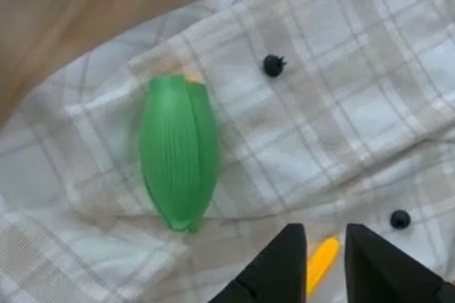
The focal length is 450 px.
> The gripper should line up with the white checked towel at (351,133); which way should it move sideways?
right
> Is the dark berry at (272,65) within 14 millimeters of the axis the gripper points along? Yes or no?
no
> When the white checked towel at (351,133) is moved to the dark berry, is the motion up or down in the image?
up
> Quick check: if the gripper pushes 100 millimeters straight ahead, do the fingertips go beyond the dark berry? Yes or no?
no
